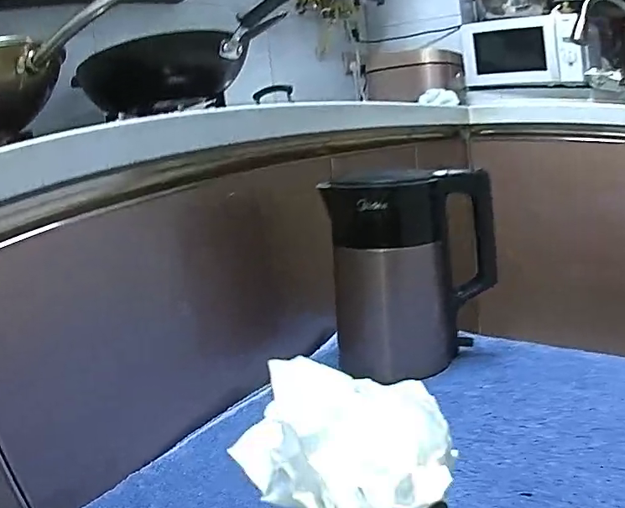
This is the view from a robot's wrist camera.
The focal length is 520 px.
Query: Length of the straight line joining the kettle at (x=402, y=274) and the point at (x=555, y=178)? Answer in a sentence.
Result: As the crow flies, the kettle at (x=402, y=274) to the point at (x=555, y=178) is 759 millimeters.
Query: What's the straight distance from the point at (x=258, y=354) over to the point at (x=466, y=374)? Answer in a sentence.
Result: A string stretched from the point at (x=258, y=354) to the point at (x=466, y=374) would measure 263 millimeters.
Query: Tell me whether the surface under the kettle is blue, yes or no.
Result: Yes, the surface under the kettle is blue.
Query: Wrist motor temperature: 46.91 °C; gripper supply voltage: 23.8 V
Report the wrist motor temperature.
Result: The wrist motor temperature is 46.91 °C.
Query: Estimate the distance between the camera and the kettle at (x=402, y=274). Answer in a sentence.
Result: The z-distance from the camera to the kettle at (x=402, y=274) is 575 millimeters.
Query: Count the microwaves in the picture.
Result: There is one microwave.
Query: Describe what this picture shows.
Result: A kitchen scene with an electric kettle and a crumpled white tissue on a blue surface, in front of brown cabinets and a counter holding pans and a microwave.
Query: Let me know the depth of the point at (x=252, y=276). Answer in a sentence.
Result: Looking through the camera, the point at (x=252, y=276) is about 642 millimeters away.
